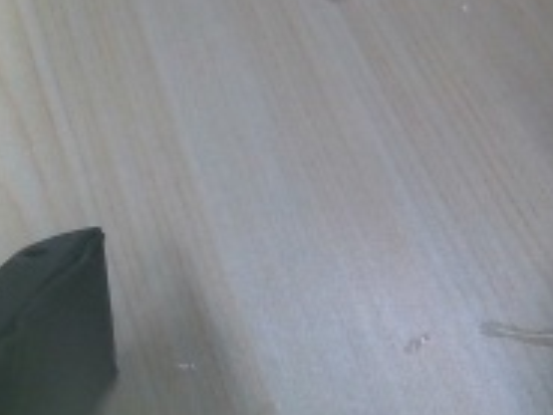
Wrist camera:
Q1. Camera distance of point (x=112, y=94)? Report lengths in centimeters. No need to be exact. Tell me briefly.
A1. In camera coordinates, point (x=112, y=94) has a depth of 13cm.

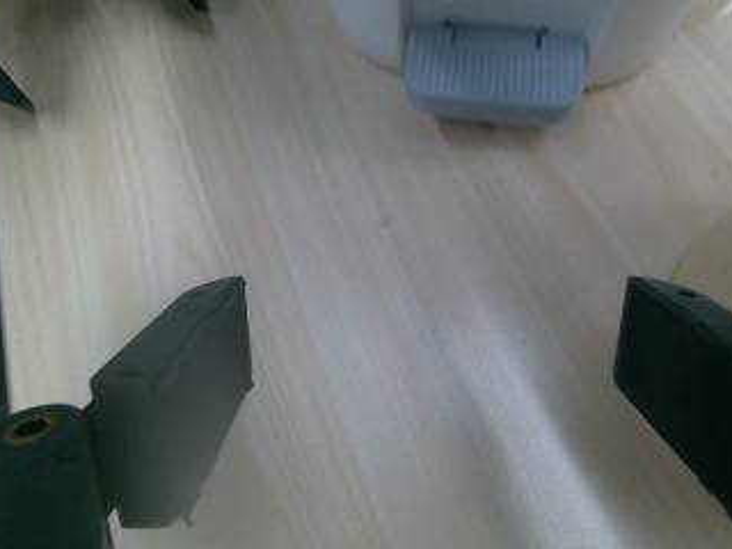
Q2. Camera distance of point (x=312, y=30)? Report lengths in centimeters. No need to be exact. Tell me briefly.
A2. In camera coordinates, point (x=312, y=30) has a depth of 24cm.

